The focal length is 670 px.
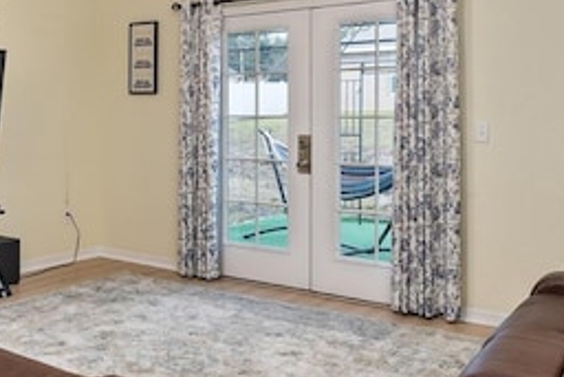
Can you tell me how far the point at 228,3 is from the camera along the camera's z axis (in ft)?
16.6

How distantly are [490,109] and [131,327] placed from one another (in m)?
2.56

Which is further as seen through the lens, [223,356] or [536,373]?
[223,356]

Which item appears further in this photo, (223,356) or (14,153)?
(14,153)

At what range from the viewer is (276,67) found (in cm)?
499

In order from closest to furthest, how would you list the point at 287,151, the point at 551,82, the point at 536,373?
the point at 536,373, the point at 551,82, the point at 287,151

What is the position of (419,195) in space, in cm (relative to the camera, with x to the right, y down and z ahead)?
(84, 2, 437)

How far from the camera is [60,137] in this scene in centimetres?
559

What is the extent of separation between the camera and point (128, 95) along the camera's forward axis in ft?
18.8

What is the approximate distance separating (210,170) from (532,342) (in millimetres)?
3228

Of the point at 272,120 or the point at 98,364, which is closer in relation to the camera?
the point at 98,364

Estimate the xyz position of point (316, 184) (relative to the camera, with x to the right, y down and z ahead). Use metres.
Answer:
(0.23, -0.05, 4.91)

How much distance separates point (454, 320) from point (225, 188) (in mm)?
1946

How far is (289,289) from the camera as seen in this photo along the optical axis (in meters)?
5.08

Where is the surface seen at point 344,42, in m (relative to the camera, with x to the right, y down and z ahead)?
(0.43, -1.03, 4.70)

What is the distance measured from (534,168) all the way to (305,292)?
179cm

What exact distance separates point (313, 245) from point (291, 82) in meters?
1.19

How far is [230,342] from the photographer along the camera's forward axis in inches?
151

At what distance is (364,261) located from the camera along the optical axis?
479 cm

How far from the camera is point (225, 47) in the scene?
5201 mm

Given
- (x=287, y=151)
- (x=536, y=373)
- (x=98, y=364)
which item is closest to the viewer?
(x=536, y=373)

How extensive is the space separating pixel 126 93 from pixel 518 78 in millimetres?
3194

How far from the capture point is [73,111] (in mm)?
5689
